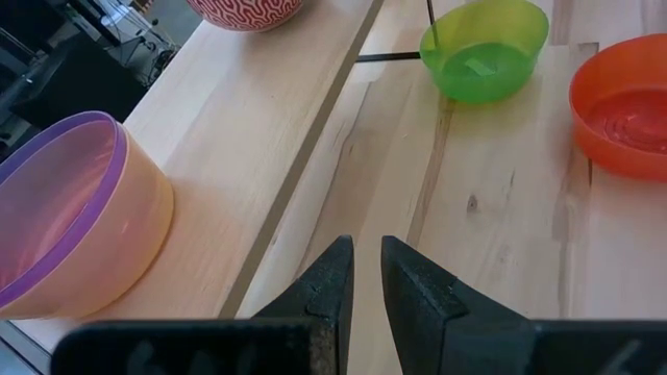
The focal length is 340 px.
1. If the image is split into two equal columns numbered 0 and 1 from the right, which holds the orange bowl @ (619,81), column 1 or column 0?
Column 0
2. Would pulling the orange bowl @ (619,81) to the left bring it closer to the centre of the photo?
Yes
